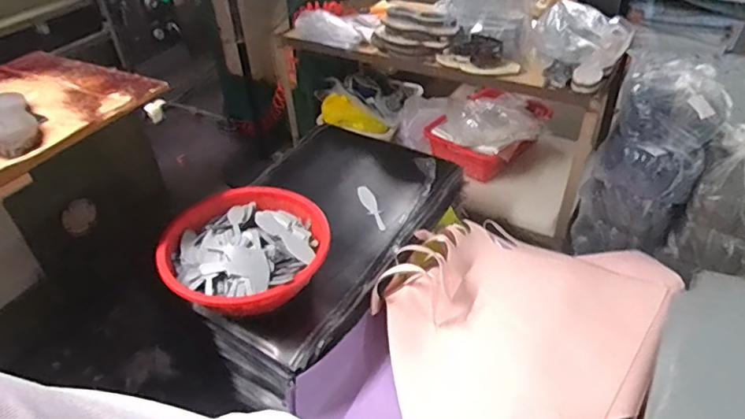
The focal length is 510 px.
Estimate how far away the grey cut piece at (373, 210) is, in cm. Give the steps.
Edge pixels: (357, 187), (386, 228)
Physical size ≈ 15.0 cm
Size in the image = √((386 - 357)² + (228 - 187)²) = 50 px
Depth = focal length · physical size / size in the image = 510 · 15.0 / 50 = 153.0 cm
